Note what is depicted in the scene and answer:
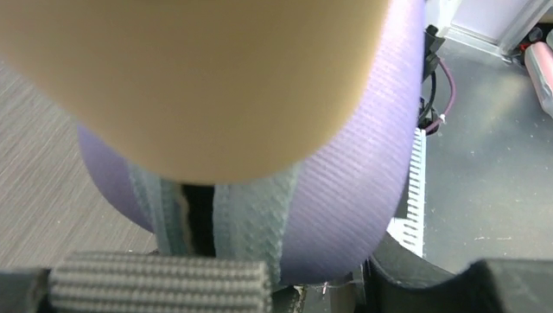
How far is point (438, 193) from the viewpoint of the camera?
50.0 cm

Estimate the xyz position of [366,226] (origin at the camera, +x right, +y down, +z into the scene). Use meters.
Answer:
(0.017, 0.013, 0.070)

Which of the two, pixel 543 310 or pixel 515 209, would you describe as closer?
pixel 543 310

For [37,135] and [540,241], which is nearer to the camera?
[37,135]

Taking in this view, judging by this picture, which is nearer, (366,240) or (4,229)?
(366,240)

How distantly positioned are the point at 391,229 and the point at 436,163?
0.471 feet

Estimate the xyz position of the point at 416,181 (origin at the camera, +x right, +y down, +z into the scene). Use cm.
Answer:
(19.3, 3.4, 50.5)

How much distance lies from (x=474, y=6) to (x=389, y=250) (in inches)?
31.01

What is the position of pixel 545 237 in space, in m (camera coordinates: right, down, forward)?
(0.369, 0.111, 0.492)

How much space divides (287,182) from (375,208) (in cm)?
1.8

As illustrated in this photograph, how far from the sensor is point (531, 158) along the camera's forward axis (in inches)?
22.73

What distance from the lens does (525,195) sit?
1.738ft

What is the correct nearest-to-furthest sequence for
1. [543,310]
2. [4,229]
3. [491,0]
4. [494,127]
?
[543,310] < [4,229] < [494,127] < [491,0]

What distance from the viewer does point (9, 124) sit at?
1.425 feet

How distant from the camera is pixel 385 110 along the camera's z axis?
68 mm

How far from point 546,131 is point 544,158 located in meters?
0.072

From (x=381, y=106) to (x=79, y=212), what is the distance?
15.68 inches

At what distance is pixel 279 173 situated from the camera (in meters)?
0.065

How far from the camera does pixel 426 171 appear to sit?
0.518 metres

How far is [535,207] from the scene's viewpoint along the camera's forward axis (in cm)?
52.0

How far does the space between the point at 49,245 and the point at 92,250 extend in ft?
0.131

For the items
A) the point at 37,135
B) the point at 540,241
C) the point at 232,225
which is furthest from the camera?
the point at 540,241

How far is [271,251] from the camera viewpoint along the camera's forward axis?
0.219 feet
